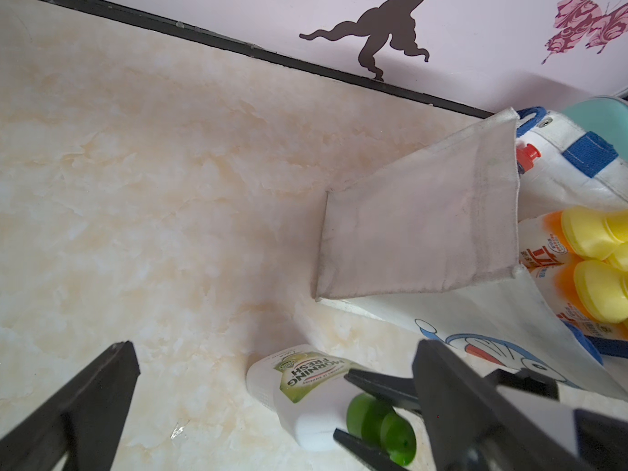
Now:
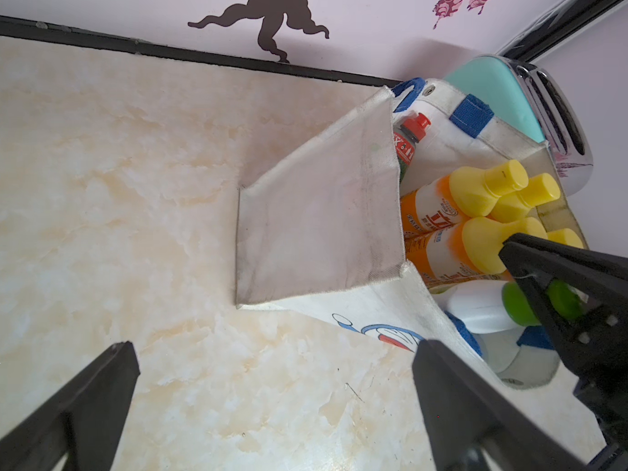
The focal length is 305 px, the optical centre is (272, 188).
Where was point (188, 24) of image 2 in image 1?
[299, 36]
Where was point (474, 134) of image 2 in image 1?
[591, 174]
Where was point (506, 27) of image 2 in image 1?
out of view
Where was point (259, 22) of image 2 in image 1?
[364, 39]
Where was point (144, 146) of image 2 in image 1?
[251, 138]
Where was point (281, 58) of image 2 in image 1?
[376, 76]
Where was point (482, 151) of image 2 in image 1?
[599, 193]
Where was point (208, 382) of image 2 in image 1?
hidden
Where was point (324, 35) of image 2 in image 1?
[424, 58]
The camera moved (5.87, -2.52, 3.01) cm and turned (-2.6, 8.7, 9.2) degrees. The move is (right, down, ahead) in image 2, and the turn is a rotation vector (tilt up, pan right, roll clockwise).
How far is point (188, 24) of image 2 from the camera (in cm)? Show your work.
In image 1: (299, 36)
Lens distortion: small, but non-square pixels can throw off triangulation
Estimated depth ≈ 46.7 cm
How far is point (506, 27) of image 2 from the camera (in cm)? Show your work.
In image 1: out of view, so can't triangulate
Estimated depth ≈ 66.8 cm
